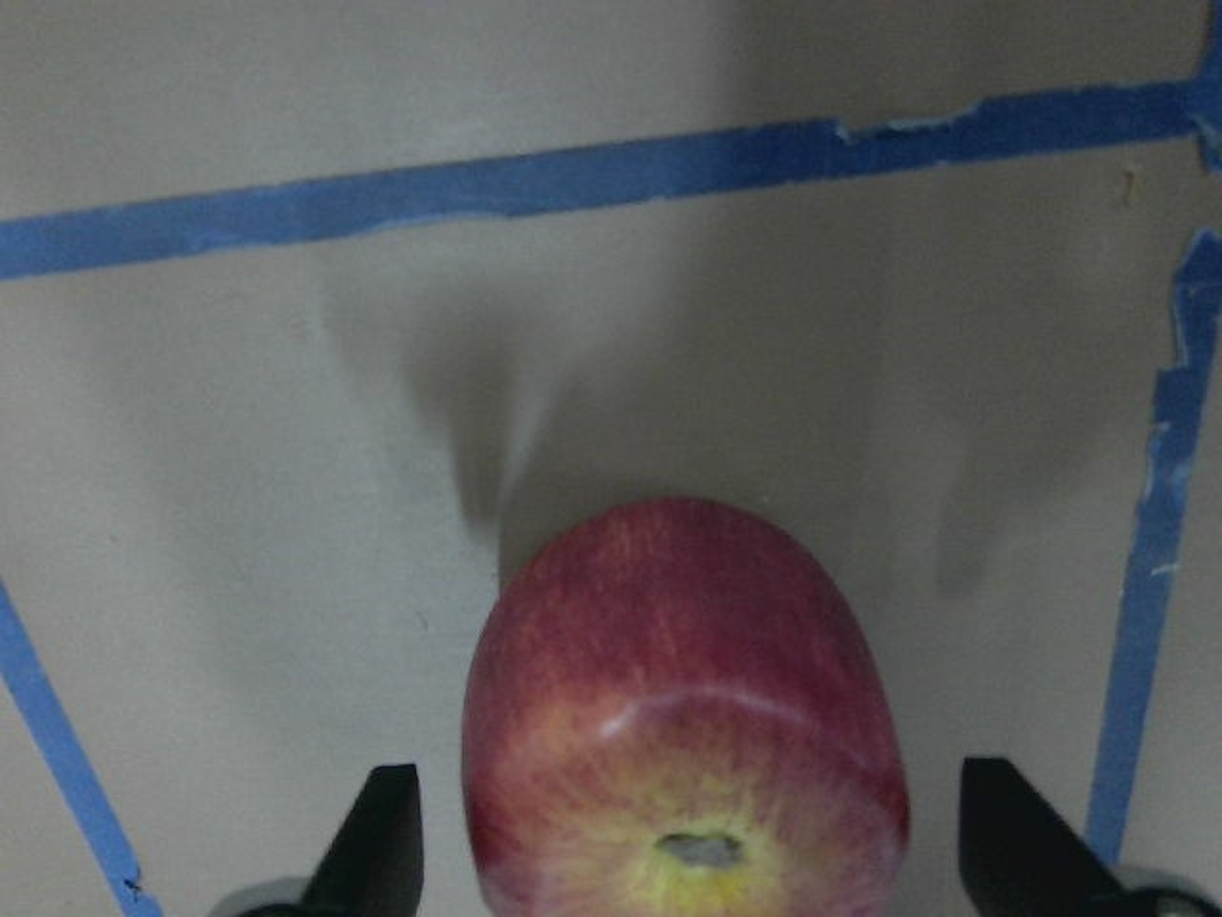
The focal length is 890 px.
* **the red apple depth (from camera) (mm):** 123
